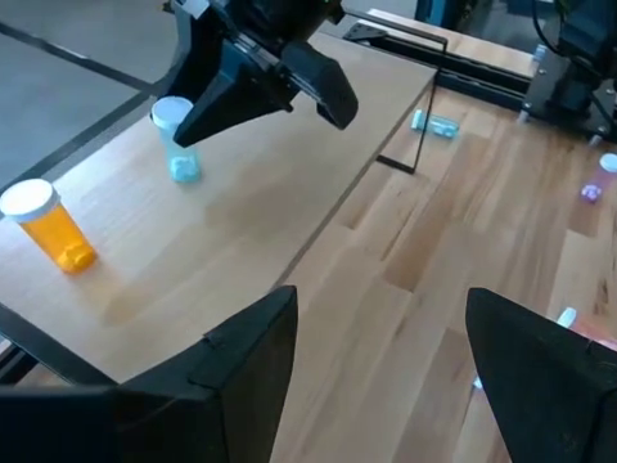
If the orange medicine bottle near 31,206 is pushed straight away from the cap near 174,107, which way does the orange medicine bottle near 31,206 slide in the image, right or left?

left

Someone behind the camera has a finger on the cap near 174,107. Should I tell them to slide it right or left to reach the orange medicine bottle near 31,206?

left

